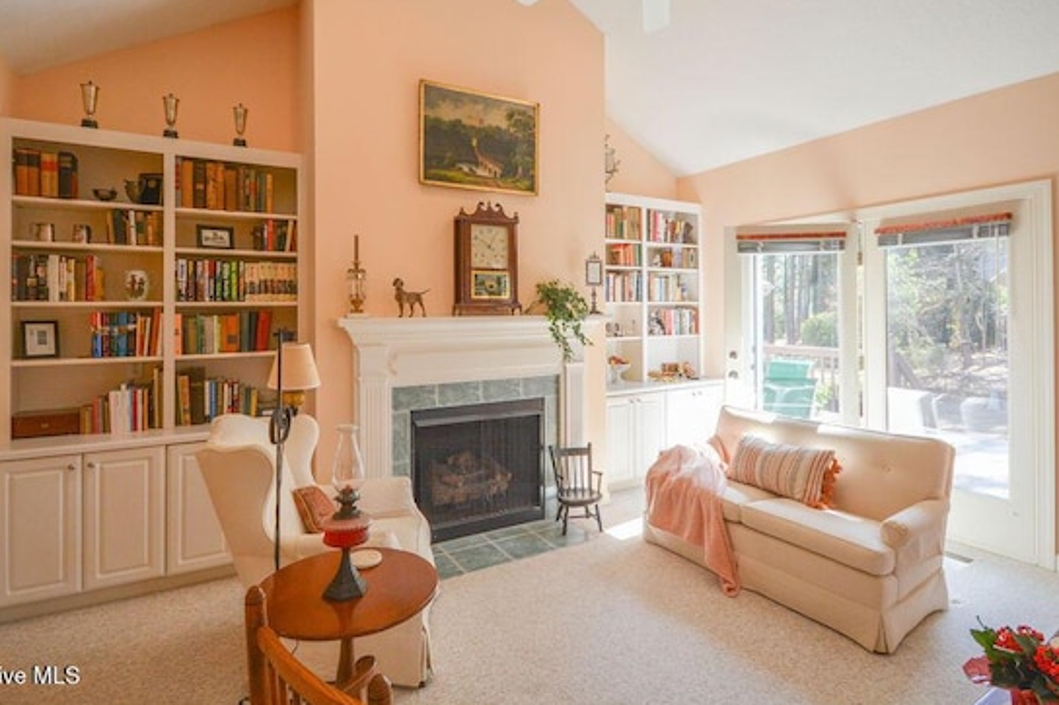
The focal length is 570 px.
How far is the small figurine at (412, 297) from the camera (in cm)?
379.2
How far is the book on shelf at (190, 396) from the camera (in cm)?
353.1
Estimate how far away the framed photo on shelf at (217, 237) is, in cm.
368.4
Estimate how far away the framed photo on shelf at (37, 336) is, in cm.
326.4
